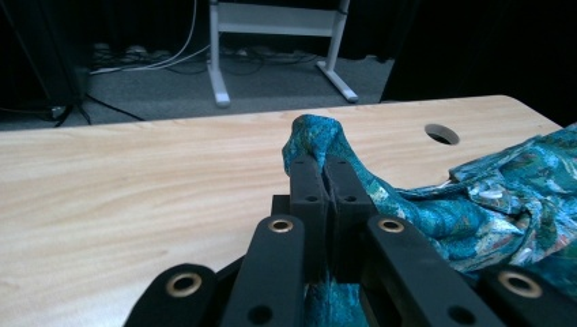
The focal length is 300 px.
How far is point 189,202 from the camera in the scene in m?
0.269

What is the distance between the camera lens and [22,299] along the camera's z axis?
0.192 m

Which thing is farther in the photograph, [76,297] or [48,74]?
[48,74]

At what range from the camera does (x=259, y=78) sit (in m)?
1.745

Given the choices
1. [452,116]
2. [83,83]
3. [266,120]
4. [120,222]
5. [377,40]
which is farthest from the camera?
[377,40]

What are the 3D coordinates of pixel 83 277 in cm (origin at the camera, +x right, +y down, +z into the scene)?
(-14.5, 8.0, 20.7)

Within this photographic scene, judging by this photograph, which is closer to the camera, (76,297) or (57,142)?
(76,297)

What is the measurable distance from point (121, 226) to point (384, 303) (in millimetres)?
235

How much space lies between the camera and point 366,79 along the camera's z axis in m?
1.961

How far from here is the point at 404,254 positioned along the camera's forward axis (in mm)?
61

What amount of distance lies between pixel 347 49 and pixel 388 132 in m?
1.929

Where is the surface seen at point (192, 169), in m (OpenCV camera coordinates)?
(-0.097, 0.006, 0.299)

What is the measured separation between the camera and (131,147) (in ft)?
1.010

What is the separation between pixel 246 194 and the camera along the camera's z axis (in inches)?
11.28

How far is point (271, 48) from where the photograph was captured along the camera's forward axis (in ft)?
6.659

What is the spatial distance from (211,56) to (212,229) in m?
1.534

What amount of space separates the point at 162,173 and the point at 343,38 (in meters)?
2.059

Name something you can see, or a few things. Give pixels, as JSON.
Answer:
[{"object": "teal cloth", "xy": [316, 134]}]
